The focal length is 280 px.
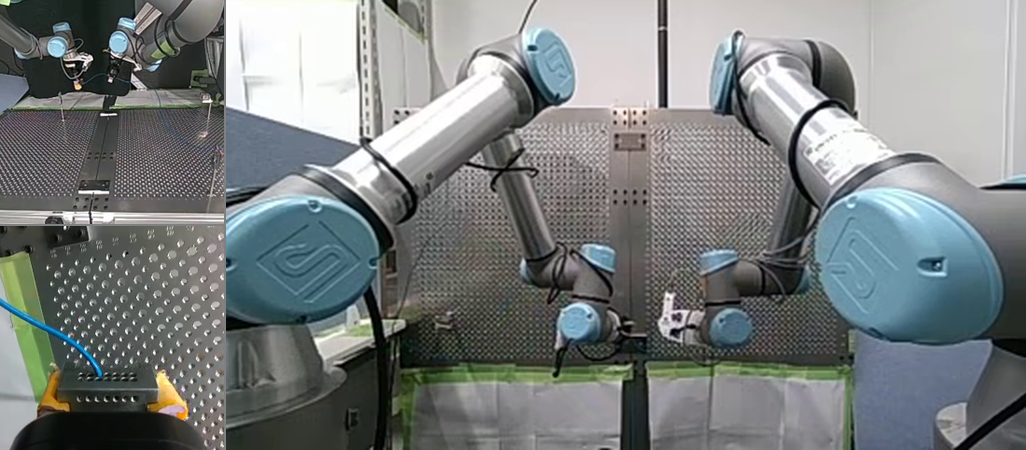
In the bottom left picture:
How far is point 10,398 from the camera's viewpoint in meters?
0.444

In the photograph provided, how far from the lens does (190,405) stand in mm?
356

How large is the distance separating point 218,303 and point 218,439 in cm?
17.5

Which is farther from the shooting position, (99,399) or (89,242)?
(89,242)

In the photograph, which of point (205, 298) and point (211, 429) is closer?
point (205, 298)

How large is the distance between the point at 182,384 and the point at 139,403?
0.250 metres

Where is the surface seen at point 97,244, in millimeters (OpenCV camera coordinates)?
(-17, -107, 325)

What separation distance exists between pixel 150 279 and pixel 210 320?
3.17 inches

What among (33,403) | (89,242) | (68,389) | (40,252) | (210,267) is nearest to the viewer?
(68,389)

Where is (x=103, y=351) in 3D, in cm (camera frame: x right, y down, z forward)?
(-1.0, 1.8, 36.6)

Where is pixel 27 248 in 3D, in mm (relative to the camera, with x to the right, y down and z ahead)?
(-105, -112, 351)

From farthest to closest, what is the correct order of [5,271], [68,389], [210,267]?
[5,271], [210,267], [68,389]

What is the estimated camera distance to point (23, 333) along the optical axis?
0.394 metres

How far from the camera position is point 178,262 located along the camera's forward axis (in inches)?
12.09

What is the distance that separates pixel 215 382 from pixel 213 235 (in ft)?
0.537

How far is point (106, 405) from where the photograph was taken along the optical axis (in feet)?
0.373

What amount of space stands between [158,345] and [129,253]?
0.367ft

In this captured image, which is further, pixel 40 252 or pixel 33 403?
pixel 33 403

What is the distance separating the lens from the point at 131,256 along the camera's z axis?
1.046 feet

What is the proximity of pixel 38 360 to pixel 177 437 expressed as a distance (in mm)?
345

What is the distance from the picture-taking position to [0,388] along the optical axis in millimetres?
444

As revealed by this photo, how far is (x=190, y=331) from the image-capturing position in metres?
0.327

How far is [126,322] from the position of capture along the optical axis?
1.132ft
